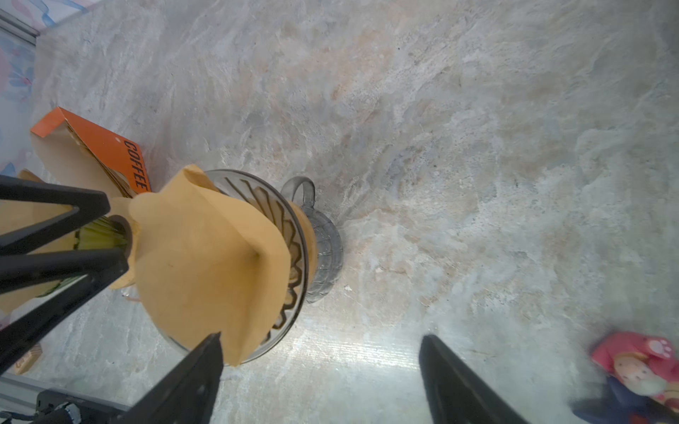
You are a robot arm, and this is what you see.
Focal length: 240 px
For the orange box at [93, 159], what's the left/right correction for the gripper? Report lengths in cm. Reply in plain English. Just about 32.3 cm left.
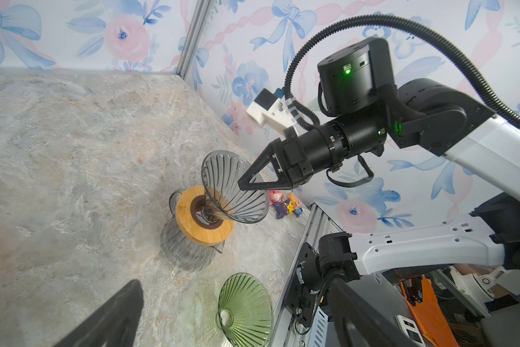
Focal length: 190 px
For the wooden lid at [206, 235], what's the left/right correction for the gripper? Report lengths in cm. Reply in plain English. Just about 4.5 cm left.
